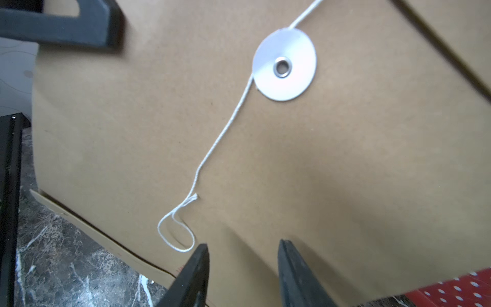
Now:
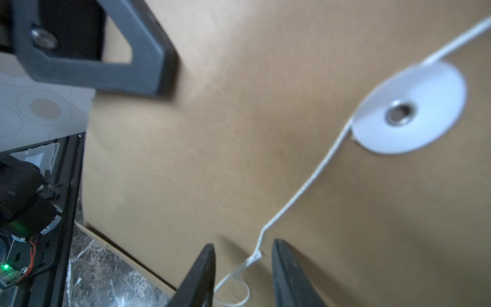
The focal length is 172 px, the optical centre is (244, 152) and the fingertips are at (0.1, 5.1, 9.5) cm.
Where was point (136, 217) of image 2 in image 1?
[94, 177]
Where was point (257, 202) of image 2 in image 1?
[198, 150]
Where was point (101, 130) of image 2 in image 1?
[50, 87]
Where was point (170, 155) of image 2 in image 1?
[122, 106]
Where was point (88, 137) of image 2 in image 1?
[34, 97]
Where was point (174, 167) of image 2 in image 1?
[126, 118]
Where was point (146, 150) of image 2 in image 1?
[100, 102]
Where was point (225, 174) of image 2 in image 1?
[170, 123]
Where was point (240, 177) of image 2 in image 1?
[182, 126]
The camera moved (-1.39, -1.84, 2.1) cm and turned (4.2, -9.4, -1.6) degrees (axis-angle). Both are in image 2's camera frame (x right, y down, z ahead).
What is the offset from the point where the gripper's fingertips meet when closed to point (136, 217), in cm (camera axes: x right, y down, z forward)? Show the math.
Same point in image 1: (94, 177)
Lens distortion: small, but non-square pixels can throw off triangulation
Depth ~ 12.3 cm
Right of the camera ~ -7.8 cm
Down from the camera ~ 4.3 cm
From the fingertips = (right, down, depth) - fingertips = (-7.8, 4.3, 12.3) - (0.1, 5.1, 9.5) = (-7.9, -0.8, 2.8) cm
Between the fingers? no
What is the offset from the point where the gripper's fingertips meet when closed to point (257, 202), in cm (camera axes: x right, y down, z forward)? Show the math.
Same point in image 1: (198, 150)
Lens distortion: small, but non-square pixels can throw off triangulation
Depth ~ 7.8 cm
Right of the camera ~ 0.6 cm
Down from the camera ~ 2.1 cm
From the fingertips = (right, down, depth) - fingertips = (0.6, 2.1, 7.8) - (0.1, 5.1, 9.5) = (0.5, -3.0, -1.7) cm
Between the fingers? no
